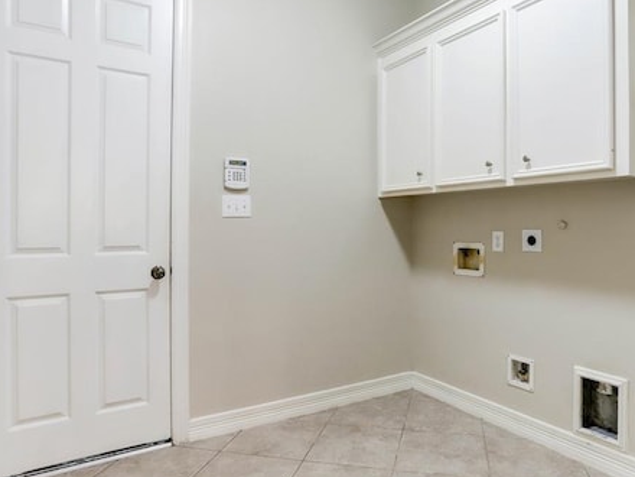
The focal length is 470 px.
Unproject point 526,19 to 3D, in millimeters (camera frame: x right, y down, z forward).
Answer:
(942, -984, 2053)

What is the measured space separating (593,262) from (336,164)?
1.52 metres

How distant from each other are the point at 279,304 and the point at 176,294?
57 centimetres

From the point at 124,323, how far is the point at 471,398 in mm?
1929

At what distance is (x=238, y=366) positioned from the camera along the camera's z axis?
2.59m

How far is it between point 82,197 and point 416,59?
6.22ft

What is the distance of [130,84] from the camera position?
2.32 meters

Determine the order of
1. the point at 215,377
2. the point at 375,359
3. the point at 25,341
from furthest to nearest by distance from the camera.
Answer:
the point at 375,359 → the point at 215,377 → the point at 25,341

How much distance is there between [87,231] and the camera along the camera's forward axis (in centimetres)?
224

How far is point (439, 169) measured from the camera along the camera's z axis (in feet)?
8.29

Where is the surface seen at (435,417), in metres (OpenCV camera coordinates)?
(0.69, 1.04, 2.65)

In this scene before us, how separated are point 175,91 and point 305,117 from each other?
2.39ft

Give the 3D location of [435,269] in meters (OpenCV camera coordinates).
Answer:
(0.77, 0.20, 2.98)

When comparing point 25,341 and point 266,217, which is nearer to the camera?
point 25,341

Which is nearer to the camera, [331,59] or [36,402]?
[36,402]

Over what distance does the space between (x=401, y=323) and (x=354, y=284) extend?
1.60 ft

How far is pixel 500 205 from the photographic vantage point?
2512mm

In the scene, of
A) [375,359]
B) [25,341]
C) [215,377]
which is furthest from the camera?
[375,359]

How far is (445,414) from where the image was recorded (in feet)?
8.81

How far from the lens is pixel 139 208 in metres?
2.34

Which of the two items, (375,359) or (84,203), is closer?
(84,203)

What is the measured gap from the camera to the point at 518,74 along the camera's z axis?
2083 mm

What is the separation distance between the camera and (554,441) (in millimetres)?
2177
